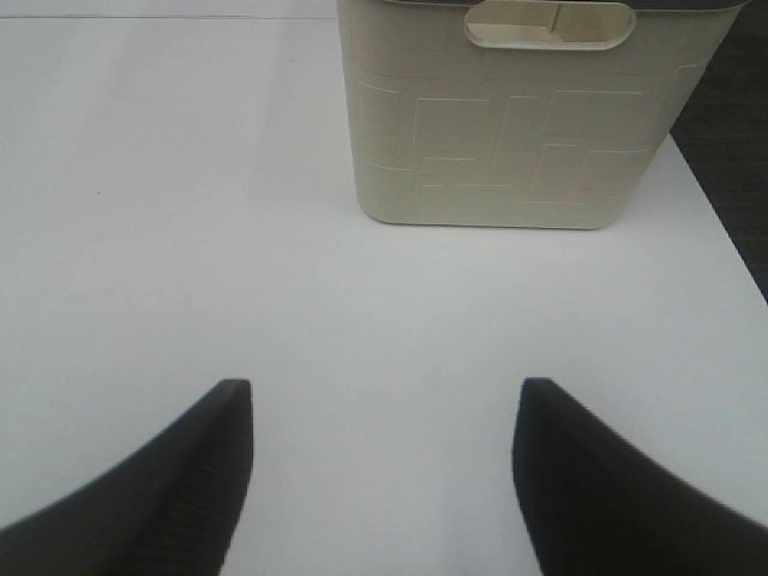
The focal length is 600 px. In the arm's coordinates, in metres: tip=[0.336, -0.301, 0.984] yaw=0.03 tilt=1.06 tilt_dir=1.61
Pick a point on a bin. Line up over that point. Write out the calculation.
Bin: pixel (528, 133)
Going straight down, the gripper lands: below the picture
Error right in the picture ≈ 0.102 m
Error up in the picture ≈ 0.274 m
Picture right, in the arm's axes = (cos(yaw), sin(yaw)) = (cos(0.03), sin(0.03)) = (1.000, 0.030)
Picture up, in the arm's axes = (-sin(yaw), cos(yaw)) = (-0.030, 1.000)
Move = error right · picture right + error up · picture up = 0.102 · (1.000, 0.030) + 0.274 · (-0.030, 1.000) = (0.094, 0.277) m
New position = tip + move = (0.336, -0.301) + (0.094, 0.277) = (0.430, -0.024) m
Length of the move = √(0.094² + 0.277²) = 0.293 m
Lined up already (within 0.02 m)? 0.293 ≥ 0.02, so no
